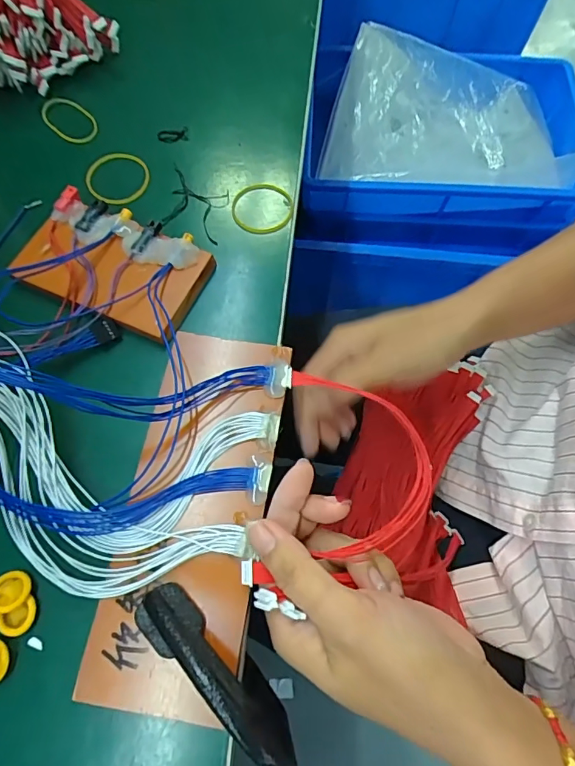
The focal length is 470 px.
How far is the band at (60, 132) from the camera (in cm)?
38.6
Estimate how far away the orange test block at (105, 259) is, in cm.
30.9
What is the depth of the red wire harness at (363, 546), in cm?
25.8
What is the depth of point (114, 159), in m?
0.351
